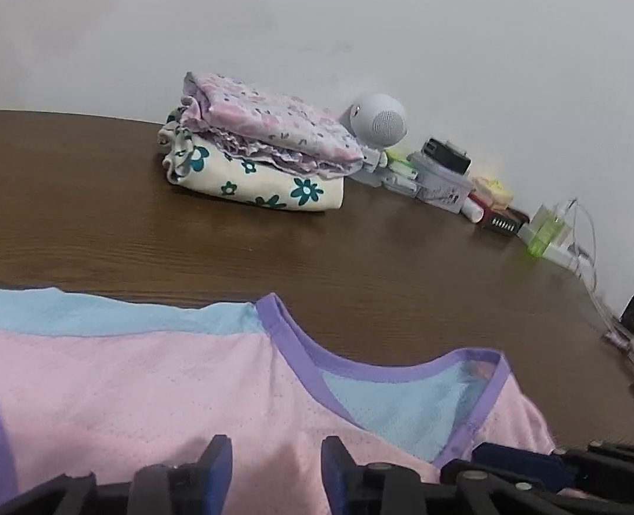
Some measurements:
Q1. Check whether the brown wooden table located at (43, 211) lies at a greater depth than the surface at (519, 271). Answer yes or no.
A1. No.

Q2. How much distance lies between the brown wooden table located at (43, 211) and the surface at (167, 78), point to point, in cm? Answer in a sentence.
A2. The vector from the brown wooden table located at (43, 211) to the surface at (167, 78) has a length of 31.6 centimeters.

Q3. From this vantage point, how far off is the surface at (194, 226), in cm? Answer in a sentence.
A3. The distance from the camera to the surface at (194, 226) is 33.0 centimeters.

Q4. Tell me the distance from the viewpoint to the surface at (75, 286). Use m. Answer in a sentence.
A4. The estimated depth of the surface at (75, 286) from the camera is 0.223 meters.

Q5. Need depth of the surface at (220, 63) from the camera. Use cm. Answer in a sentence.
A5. The surface at (220, 63) appears at a camera distance of 53.4 centimeters.

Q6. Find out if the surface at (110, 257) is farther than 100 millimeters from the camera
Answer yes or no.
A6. Yes.

